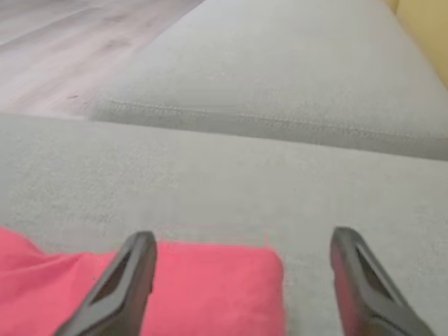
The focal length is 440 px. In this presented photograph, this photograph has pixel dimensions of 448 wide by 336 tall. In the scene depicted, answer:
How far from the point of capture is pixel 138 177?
1.135 ft

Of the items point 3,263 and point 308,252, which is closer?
point 3,263

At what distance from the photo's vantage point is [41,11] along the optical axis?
2.631 meters

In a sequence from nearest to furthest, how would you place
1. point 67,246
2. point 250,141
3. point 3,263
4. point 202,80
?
point 3,263
point 67,246
point 250,141
point 202,80

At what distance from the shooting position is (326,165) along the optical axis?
0.398 metres

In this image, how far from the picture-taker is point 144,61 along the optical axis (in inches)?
28.22

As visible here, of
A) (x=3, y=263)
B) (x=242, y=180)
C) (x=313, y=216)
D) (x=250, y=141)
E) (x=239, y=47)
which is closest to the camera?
(x=3, y=263)

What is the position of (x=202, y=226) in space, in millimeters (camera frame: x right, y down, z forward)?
(-14, 39, 293)

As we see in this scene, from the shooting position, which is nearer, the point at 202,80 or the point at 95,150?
the point at 95,150

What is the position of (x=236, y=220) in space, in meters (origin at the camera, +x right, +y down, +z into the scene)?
(0.009, 0.036, 0.302)

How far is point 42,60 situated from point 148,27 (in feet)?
2.368

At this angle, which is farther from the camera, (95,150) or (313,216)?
(95,150)

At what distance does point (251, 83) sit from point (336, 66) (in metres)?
0.156

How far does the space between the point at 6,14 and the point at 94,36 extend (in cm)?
71.0

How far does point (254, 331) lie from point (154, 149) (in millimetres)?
243

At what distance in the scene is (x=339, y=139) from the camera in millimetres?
579

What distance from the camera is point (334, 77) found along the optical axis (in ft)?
2.169

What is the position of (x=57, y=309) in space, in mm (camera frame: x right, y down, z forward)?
(-78, 67, 204)

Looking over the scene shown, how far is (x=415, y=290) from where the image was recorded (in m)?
0.254

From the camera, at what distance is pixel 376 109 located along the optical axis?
59.8 cm

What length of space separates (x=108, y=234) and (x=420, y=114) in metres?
0.484

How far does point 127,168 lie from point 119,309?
0.284 metres

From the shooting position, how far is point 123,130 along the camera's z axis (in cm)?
43.8
